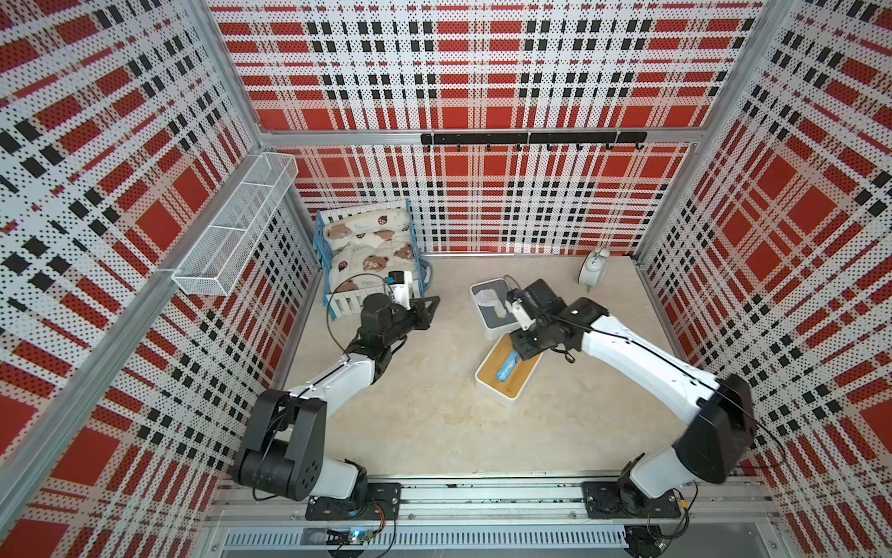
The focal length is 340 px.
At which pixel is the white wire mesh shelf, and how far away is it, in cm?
(213, 269), 69.4 cm
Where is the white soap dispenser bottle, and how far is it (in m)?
(594, 267), 1.047 m
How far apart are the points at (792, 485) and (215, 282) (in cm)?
121.4
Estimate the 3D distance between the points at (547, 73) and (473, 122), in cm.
21.1
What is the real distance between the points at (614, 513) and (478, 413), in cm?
36.2
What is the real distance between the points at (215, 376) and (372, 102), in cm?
75.3
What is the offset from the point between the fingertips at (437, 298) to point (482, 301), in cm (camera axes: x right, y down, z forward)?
12.0, 1.1, 15.0
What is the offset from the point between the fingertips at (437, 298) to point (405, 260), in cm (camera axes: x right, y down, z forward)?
-12.6, -11.6, 24.3
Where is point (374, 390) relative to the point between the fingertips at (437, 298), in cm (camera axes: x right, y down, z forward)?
-17.5, 24.9, 5.6
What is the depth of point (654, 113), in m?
0.889
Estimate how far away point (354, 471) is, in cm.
64.5
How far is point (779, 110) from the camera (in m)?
0.726
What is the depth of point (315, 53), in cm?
77.4
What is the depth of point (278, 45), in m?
0.764
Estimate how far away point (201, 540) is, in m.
0.723
